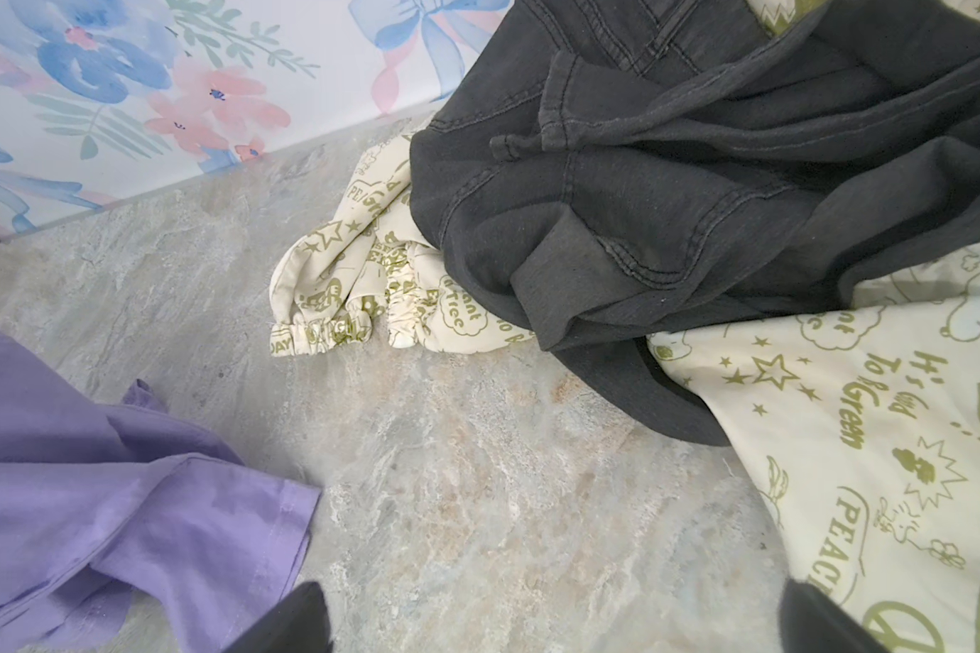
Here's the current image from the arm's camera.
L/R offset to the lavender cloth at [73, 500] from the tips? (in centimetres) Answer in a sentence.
The lateral move that lines the hand up with the lavender cloth at [73, 500] is 28.4 centimetres left.
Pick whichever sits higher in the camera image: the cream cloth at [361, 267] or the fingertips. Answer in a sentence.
The cream cloth at [361, 267] is higher in the camera image.
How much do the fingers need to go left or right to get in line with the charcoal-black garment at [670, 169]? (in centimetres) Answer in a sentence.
In the left-right direction, the charcoal-black garment at [670, 169] is displaced from the claw by 6.3 centimetres right.
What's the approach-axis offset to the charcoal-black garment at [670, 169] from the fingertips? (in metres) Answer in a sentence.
In the pointing direction, the distance still to close between the jaws and the charcoal-black garment at [670, 169] is 0.202 metres.
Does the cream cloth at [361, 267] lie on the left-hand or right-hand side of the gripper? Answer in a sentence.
To center on the cream cloth at [361, 267], the arm must translate left.
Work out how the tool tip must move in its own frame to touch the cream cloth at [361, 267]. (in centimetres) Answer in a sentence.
Using the gripper's own axes, the move from the fingertips to the cream cloth at [361, 267] is 16.1 centimetres left, 4.6 centimetres down and 32.7 centimetres forward.
